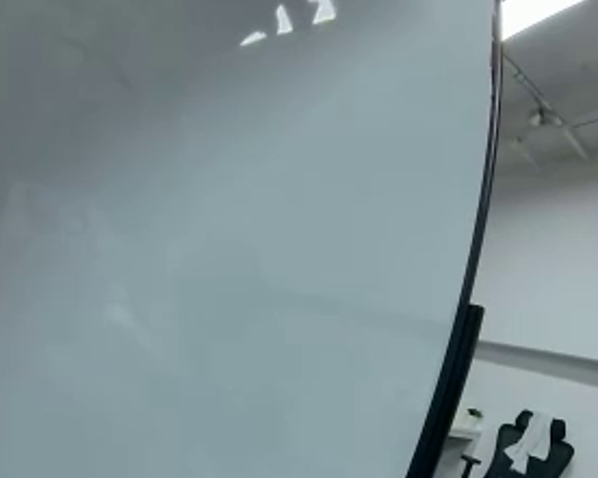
Question: Tell me whether the spot at (x=215, y=115) is closer to the camera than the spot at (x=37, y=295). Answer yes or no.
Answer: no

Question: Distance of the spot at (x=144, y=375) from camera < 7 cm? Answer yes or no.
Answer: no

Question: Estimate the camera's range to the spot at (x=551, y=230).
Answer: It's roughly 241.4 cm from the lens.

